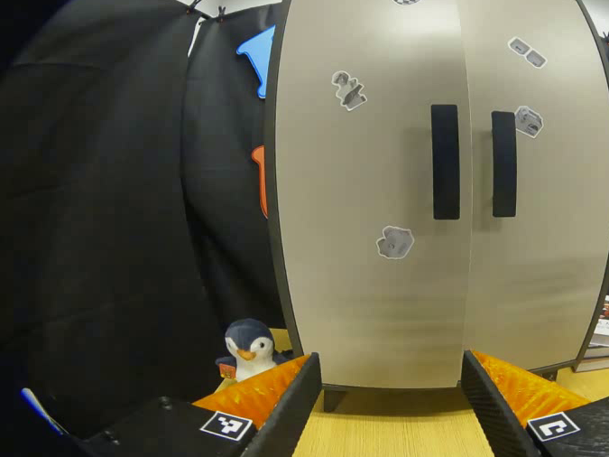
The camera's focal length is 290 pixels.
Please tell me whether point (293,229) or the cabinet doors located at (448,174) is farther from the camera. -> Point (293,229).
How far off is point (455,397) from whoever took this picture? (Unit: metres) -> 0.446 metres.
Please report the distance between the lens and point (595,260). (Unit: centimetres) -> 25.4 centimetres.
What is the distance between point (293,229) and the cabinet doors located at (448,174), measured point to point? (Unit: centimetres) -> 20.7 centimetres.
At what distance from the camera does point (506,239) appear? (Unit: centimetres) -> 29.2 centimetres.
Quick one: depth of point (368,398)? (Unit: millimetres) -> 519 millimetres.
